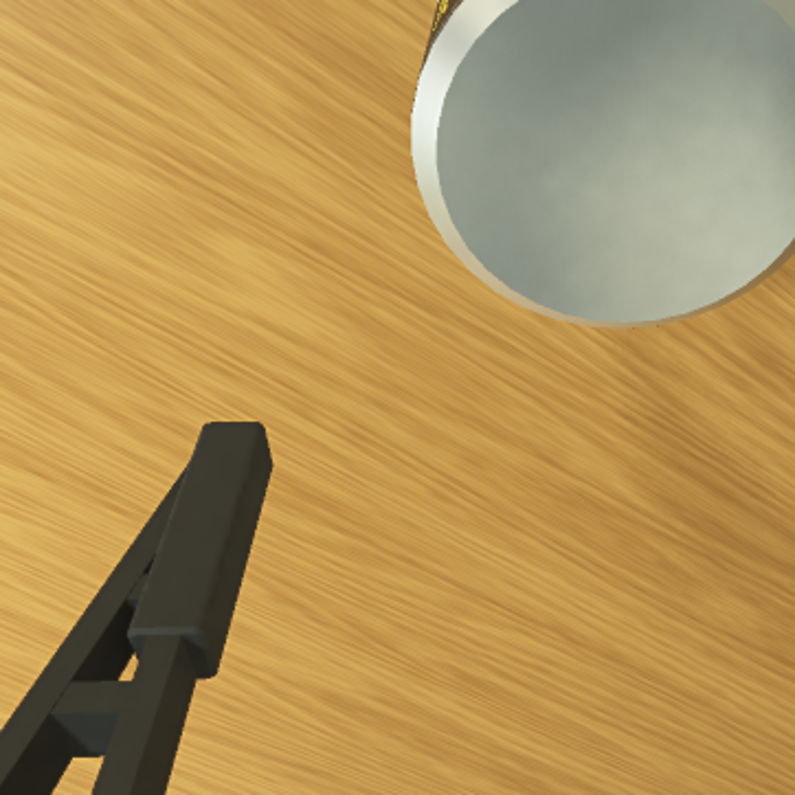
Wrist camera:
- How far to go forward till I'm level with the can?
(A) 2 cm
(B) 4 cm
- (B)
- How far left or right of the fingertips is point [453, 69]?
(A) left 2 cm
(B) right 2 cm
- (A)
- how far in front of the tool tip is point [686, 539], along the approach
(A) 44 cm
(B) 15 cm
(C) 26 cm
- (B)
- How far in front of the end effector tip, along its axis, is point [453, 69]?
(A) 4 cm
(B) 7 cm
- (A)
- State the lateral offset of point [686, 539] with respect to the gripper tips.
(A) right 4 cm
(B) left 4 cm
- (A)
